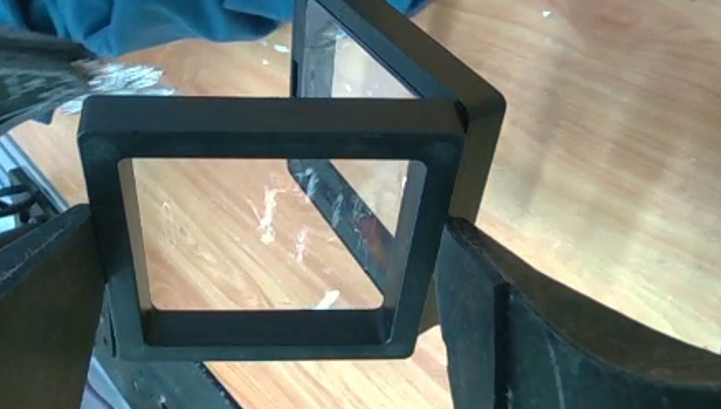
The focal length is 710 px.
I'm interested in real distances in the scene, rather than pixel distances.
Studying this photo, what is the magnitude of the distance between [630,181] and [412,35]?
0.07m

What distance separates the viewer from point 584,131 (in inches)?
7.14

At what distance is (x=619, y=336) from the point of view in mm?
85

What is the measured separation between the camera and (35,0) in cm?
35.1

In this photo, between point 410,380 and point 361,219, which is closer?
point 361,219

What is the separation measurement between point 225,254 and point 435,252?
0.716 ft

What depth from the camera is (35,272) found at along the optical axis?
0.10 meters

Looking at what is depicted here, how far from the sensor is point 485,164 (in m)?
0.14

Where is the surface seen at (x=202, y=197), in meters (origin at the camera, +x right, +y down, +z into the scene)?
(-0.080, -0.004, 0.351)

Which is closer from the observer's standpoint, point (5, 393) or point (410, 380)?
point (5, 393)

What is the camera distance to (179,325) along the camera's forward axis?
0.16 metres

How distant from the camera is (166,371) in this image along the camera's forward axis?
18.14 inches

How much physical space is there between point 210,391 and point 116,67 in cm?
25.4

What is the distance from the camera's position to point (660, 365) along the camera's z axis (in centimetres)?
7.3

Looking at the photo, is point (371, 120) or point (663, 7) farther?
point (663, 7)

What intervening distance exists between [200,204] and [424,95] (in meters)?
0.23

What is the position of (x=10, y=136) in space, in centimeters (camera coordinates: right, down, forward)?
(-31.3, -6.0, 60.5)
